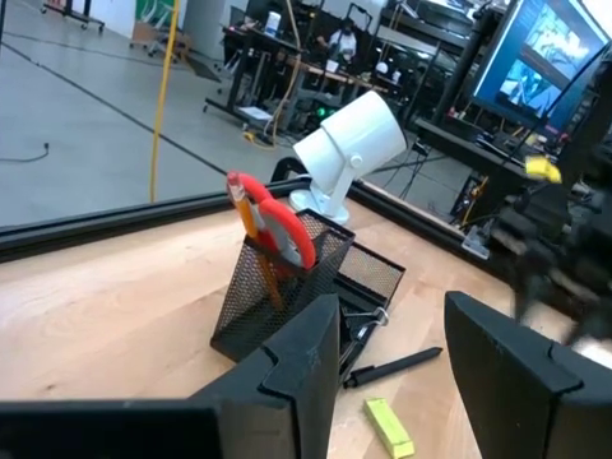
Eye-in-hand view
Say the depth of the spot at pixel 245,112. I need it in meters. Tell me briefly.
The depth of the spot at pixel 245,112 is 3.72 metres.
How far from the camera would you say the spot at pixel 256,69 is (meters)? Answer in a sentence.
The spot at pixel 256,69 is at a depth of 3.72 metres.
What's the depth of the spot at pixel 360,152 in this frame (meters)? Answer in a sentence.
Seen from the camera, the spot at pixel 360,152 lies at a depth of 0.58 metres.
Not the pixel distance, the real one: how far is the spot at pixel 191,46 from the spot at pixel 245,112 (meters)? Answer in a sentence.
Taking depth into account, the spot at pixel 191,46 and the spot at pixel 245,112 are 1.88 metres apart.
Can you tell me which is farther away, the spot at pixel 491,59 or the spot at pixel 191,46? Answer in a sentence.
Of the spot at pixel 491,59 and the spot at pixel 191,46, the one farther from the camera is the spot at pixel 191,46.
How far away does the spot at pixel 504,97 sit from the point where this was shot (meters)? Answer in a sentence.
In camera coordinates, the spot at pixel 504,97 has a depth of 1.26 metres.
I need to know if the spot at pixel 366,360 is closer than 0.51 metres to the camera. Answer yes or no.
Yes.
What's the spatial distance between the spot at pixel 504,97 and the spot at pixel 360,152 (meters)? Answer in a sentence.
The Euclidean distance from the spot at pixel 504,97 to the spot at pixel 360,152 measures 0.93 metres.
